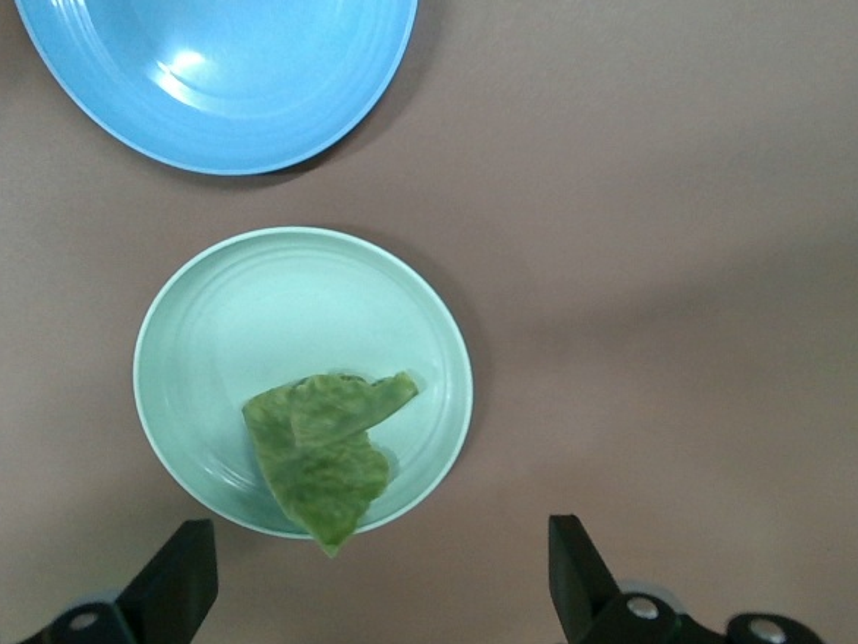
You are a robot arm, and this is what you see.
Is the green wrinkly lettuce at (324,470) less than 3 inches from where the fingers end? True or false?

False

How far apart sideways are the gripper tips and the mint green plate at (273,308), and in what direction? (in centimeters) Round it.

Left by 7 centimeters

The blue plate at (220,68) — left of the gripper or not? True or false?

True

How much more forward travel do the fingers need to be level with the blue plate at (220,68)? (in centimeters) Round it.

16 centimeters

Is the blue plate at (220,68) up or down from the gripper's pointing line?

Up

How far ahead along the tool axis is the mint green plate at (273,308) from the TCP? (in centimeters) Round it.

18 centimeters

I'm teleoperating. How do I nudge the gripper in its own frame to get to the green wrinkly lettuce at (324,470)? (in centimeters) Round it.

Left by 5 centimeters, down by 5 centimeters, forward by 17 centimeters

